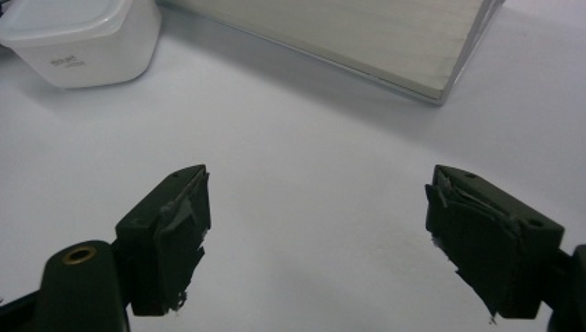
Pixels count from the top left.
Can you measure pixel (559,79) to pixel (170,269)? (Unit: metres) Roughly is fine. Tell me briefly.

It's about 0.31m.

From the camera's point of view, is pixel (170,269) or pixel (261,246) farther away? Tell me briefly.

Pixel (261,246).

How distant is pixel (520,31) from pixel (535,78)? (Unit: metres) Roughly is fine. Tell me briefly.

They're about 0.06m apart.

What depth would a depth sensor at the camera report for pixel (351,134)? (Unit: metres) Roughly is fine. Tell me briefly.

Maybe 0.23m.

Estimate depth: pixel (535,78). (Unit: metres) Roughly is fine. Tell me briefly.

It's roughly 0.24m from the lens.

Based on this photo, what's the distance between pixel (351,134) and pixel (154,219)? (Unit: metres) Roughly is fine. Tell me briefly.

I'd say 0.19m.

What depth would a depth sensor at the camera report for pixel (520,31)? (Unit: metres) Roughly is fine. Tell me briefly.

Its depth is about 0.27m.

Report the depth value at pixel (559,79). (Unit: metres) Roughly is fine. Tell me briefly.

Roughly 0.24m.

